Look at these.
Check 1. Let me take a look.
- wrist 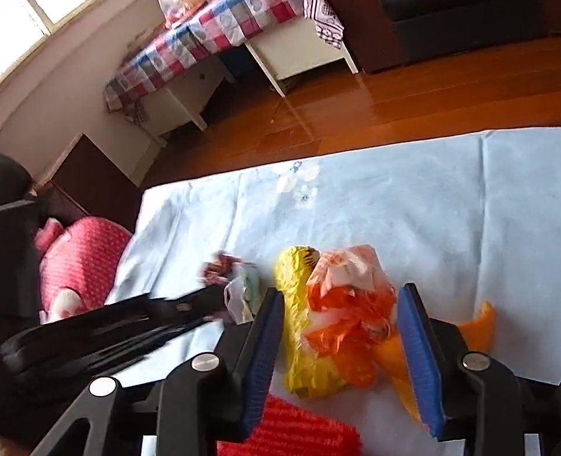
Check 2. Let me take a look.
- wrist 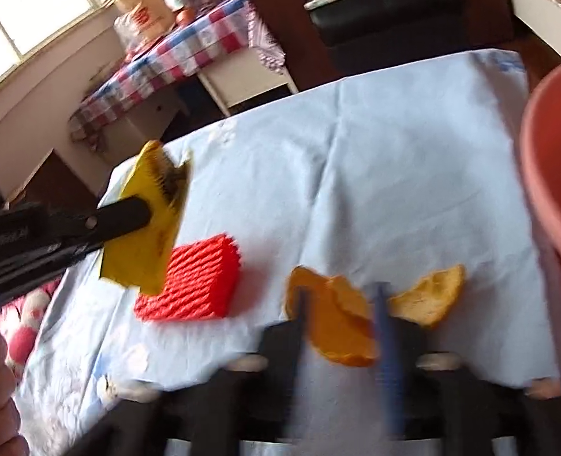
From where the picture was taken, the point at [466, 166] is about 0.201 meters away.
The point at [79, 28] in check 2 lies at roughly 1.770 meters from the camera.
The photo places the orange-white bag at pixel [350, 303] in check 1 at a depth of 0.155 meters.
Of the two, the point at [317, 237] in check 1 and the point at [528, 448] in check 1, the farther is the point at [317, 237] in check 1.
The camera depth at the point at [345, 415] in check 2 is 0.151 meters.
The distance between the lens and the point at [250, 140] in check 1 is 1.477 meters.
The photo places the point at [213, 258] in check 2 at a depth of 0.243 meters.
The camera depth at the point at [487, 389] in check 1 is 0.062 meters.
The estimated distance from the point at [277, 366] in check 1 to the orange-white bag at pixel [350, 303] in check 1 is 0.086 meters.
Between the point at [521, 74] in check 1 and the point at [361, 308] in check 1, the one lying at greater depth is the point at [521, 74] in check 1.
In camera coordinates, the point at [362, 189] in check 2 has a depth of 0.241 meters.
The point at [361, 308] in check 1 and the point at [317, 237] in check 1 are 0.105 meters apart.
